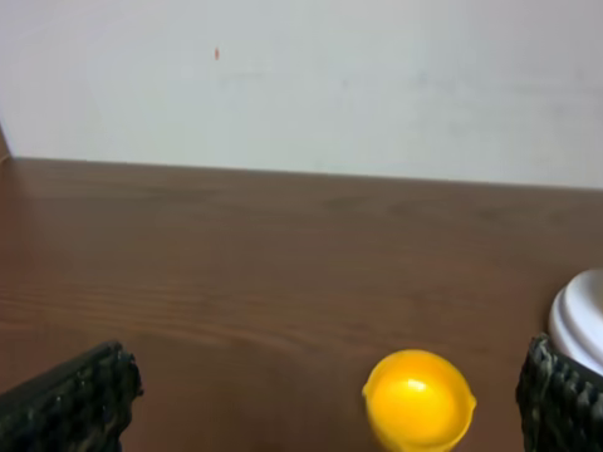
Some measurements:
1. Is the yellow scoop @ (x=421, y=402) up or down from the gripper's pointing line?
Down
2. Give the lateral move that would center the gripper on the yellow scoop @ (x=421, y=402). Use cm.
Right by 6.0 centimeters
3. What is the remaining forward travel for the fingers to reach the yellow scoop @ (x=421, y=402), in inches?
4.7 inches
